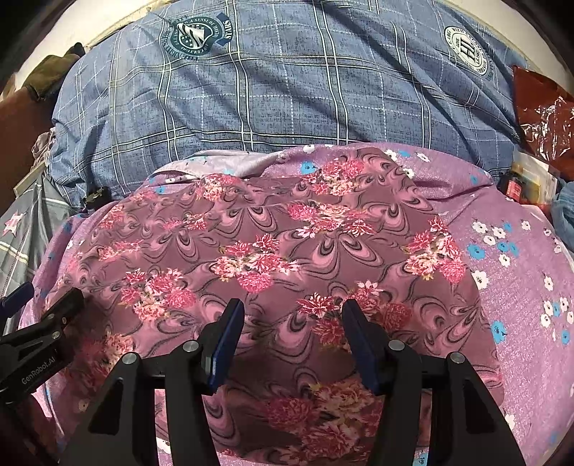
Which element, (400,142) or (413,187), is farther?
(400,142)

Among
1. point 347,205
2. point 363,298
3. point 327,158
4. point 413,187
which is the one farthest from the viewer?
point 327,158

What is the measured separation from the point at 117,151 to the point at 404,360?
20.13 inches

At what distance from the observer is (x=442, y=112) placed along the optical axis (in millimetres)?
263

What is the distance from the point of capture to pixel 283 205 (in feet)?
0.680

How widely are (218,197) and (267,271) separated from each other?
12.5 cm

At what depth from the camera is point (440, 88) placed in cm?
24.5

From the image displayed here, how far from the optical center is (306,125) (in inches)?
11.96

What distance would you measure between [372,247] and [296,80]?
0.272 metres

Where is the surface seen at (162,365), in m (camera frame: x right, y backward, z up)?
(-0.049, -0.065, -0.046)

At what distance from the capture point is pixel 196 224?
0.666 feet

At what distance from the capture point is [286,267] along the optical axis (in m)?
0.169

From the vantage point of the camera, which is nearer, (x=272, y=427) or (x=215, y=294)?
(x=272, y=427)

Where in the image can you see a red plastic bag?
(542, 111)

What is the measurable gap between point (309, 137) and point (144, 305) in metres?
0.311

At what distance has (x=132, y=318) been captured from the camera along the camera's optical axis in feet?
0.409

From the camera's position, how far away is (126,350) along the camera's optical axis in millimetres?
107

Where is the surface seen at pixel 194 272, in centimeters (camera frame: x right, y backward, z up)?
(-7.9, -16.9, -2.2)
